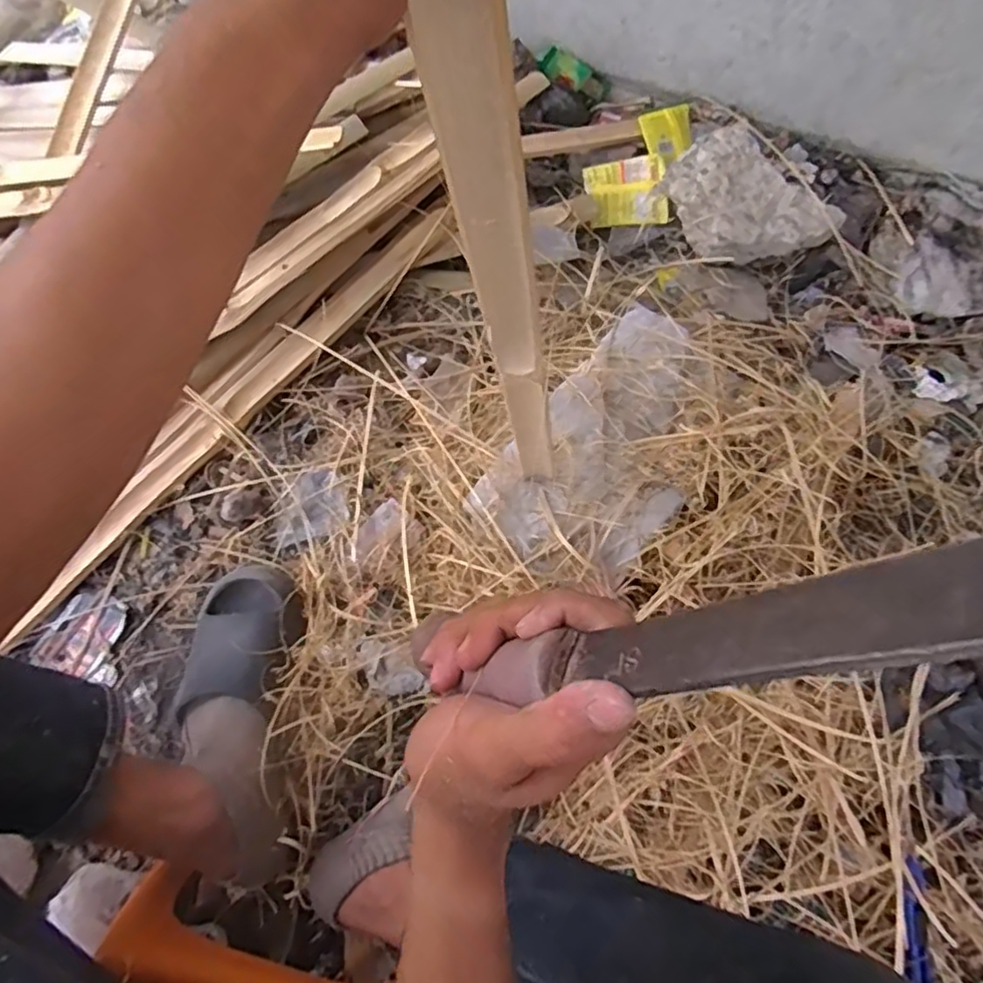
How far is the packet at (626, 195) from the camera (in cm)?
98.1
